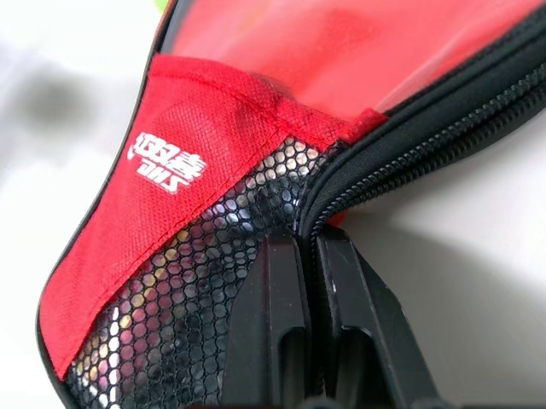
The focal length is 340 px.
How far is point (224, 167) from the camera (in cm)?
10.4
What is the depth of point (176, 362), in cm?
9.4
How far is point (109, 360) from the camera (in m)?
0.101
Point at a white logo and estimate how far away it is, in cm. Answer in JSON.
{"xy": [169, 166], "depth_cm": 11.2}
